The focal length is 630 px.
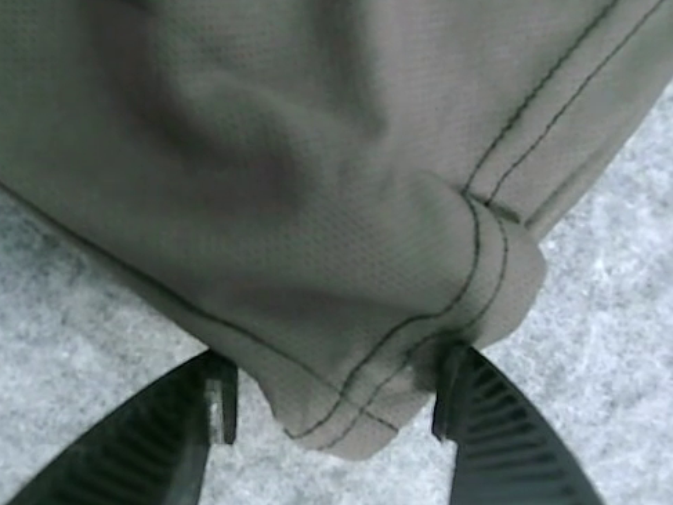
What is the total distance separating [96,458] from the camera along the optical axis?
0.292ft

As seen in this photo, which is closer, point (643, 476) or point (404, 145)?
point (404, 145)

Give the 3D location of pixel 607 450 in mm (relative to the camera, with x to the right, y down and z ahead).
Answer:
(61, 45, 149)

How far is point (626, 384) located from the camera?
14.6 centimetres

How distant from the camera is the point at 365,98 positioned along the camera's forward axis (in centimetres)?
11.6

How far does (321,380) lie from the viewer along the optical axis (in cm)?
12.0

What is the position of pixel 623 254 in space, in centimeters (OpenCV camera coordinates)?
(6.2, 0.0, 14.1)

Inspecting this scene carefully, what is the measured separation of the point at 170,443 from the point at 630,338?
103 mm

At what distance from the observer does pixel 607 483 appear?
151 mm

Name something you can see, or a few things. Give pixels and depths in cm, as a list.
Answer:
- shirt (413, 330): 11.9 cm

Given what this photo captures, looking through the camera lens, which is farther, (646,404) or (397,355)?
(646,404)

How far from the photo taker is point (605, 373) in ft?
0.48

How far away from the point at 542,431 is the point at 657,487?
0.246 feet

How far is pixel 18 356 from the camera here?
0.434 ft

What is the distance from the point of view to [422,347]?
12.1 cm

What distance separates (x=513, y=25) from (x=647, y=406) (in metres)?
0.09

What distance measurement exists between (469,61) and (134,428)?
0.292ft

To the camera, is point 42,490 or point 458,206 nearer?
point 42,490
